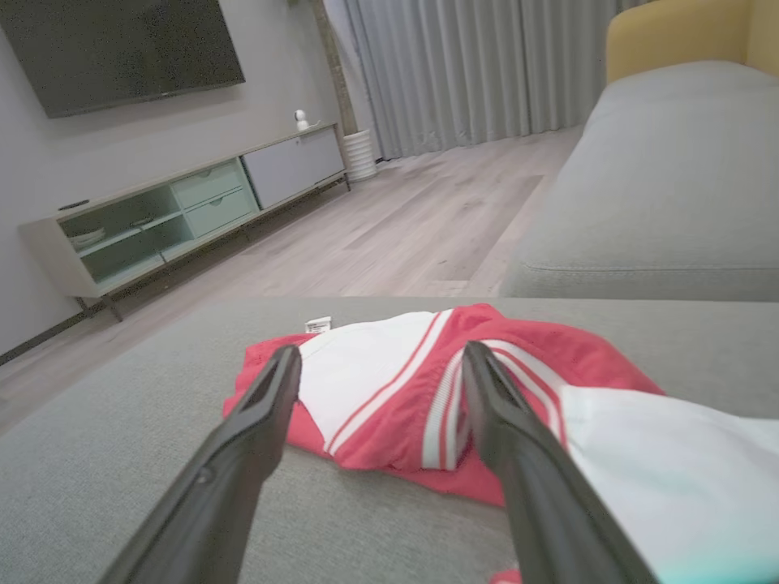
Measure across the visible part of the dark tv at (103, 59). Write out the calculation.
Physical size ≈ 117.9 cm
Edges: (17, 59), (238, 59)
Size in pixels = 238 − 17 = 221 px
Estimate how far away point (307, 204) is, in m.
3.008
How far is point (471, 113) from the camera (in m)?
3.385
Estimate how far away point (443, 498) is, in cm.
19.8
